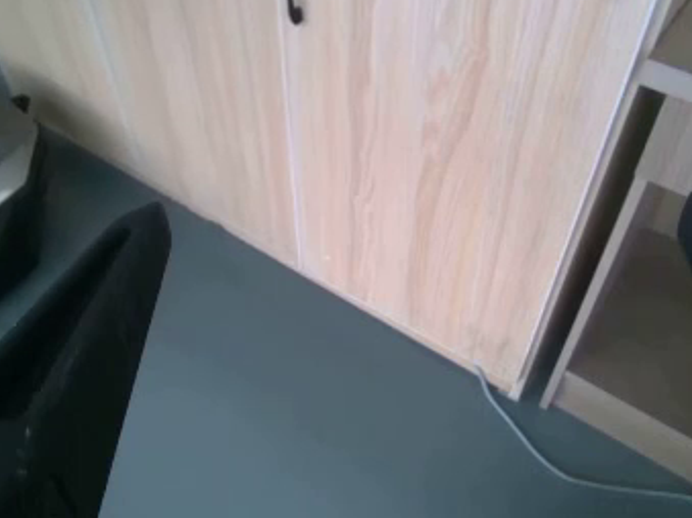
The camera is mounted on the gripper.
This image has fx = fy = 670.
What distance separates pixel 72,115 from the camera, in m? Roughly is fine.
1.40 metres.
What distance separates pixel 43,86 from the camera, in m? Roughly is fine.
1.39 metres.
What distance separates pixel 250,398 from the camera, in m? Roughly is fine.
1.18 metres.
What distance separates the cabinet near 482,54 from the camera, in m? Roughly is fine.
0.73 metres.
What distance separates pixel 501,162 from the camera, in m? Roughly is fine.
0.82 metres.
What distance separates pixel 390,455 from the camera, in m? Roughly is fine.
1.12 metres.
